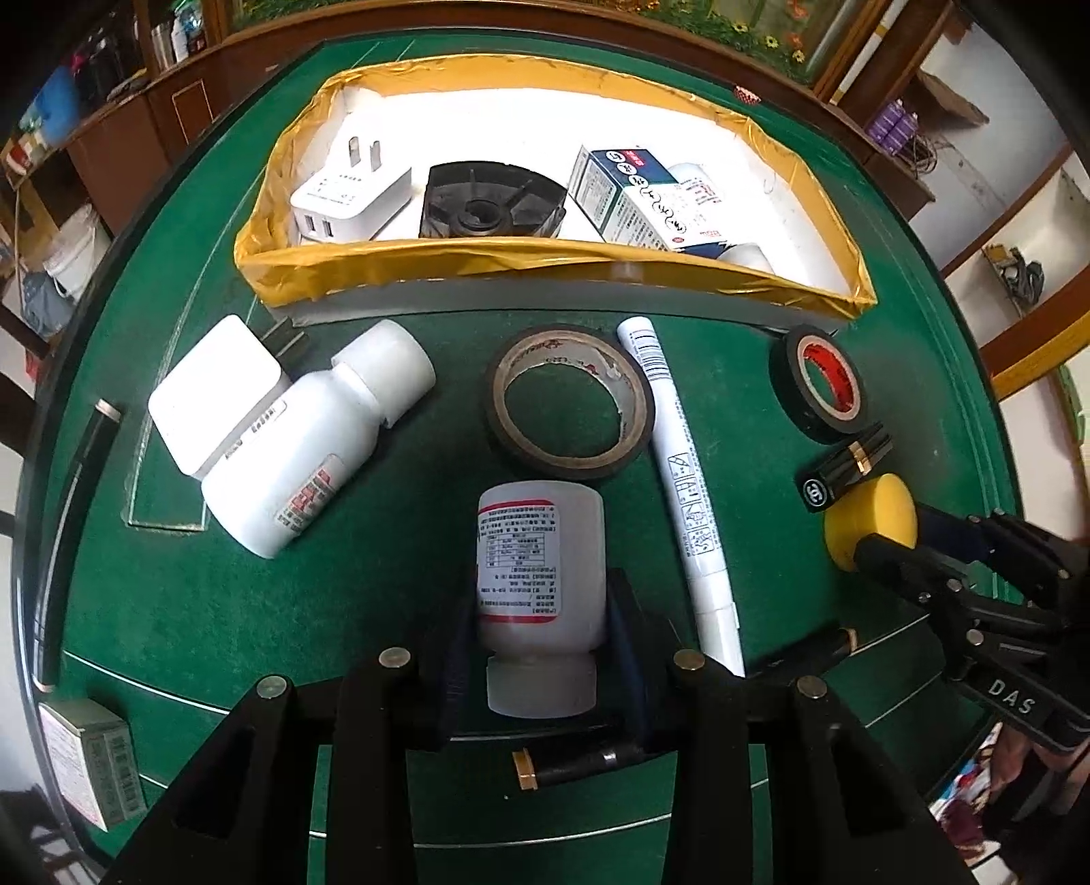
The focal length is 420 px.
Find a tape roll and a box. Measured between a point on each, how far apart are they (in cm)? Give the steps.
Tape roll: at (546, 345), depth ≈ 13.5 cm
Box: at (626, 192), depth ≈ 14.0 cm
Offset in the image plane ≈ 7.9 cm
Depth offset = 14.0 - 13.5 = 0.5 cm
Distance = √(offset in the image plane² + depth offset²) = √(7.9² + 0.5²) = 7.9 cm
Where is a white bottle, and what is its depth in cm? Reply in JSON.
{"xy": [289, 462], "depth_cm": 9.2}
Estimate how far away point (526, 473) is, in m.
0.123
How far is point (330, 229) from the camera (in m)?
0.132
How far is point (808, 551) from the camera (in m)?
0.145
